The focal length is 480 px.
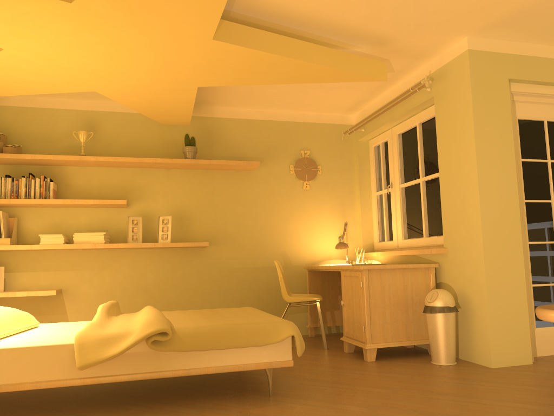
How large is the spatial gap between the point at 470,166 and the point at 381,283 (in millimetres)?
1103

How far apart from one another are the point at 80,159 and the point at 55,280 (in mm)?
1150

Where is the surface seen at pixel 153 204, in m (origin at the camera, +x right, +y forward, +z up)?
(-1.23, 4.78, 0.04)

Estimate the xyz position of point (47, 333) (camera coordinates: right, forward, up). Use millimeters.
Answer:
(-1359, 2839, -741)

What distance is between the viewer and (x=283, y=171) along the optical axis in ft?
17.0

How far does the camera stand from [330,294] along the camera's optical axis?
499 centimetres

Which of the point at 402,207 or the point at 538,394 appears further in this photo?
the point at 402,207

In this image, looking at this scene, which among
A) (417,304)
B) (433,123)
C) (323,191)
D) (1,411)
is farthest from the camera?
(323,191)

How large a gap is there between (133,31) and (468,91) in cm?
239

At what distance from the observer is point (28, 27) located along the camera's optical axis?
2.78 metres

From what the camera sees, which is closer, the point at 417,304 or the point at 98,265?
the point at 417,304

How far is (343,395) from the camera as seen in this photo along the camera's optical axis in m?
2.75

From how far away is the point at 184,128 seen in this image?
4.95 meters

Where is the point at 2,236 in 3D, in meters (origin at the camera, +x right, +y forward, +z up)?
(-2.37, 4.15, -0.25)

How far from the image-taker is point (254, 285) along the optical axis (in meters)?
4.96

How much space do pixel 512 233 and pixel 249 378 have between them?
2.13 m

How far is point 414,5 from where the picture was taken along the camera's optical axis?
123 inches

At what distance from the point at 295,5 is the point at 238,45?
1.47 ft

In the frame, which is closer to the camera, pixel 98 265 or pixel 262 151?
pixel 98 265

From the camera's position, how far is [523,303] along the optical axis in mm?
3440

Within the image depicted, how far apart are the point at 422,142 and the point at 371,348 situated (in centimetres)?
195

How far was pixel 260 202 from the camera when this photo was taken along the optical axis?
5075mm

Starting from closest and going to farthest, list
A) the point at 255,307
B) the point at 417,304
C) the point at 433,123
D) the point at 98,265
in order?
1. the point at 417,304
2. the point at 433,123
3. the point at 98,265
4. the point at 255,307
